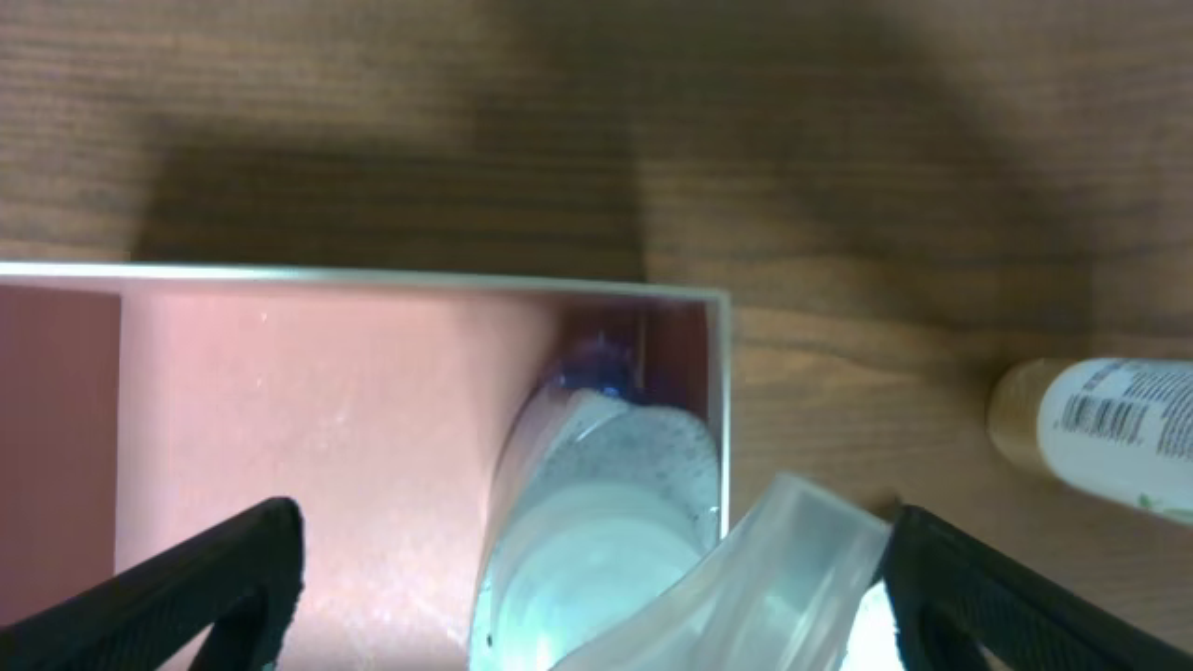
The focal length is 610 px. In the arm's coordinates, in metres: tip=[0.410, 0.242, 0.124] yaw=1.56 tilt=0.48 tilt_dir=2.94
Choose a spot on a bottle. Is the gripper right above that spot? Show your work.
Bottle: pixel (1087, 418)
Going straight down, the gripper lands at: (584, 537)
Gap right in the picture ≈ 0.175 m
Gap up in the picture ≈ 0.013 m
Picture right, in the arm's axes = (cos(yaw), sin(yaw)) = (cos(1.56), sin(1.56)) = (0.011, 1.000)
Picture up, in the arm's axes = (-sin(yaw), cos(yaw)) = (-1.000, 0.011)
Move = gap right · picture right + gap up · picture up = 0.175 · (0.011, 1.000) + 0.013 · (-1.000, 0.011) = (-0.011, 0.175) m
Target = tip + move = (0.410, 0.242) + (-0.011, 0.175) = (0.399, 0.417) m
Length of the move = √((-0.011)² + 0.175²) = 0.175 m
Lined up (within 0.02 m)? 0.175 ≥ 0.02, so no
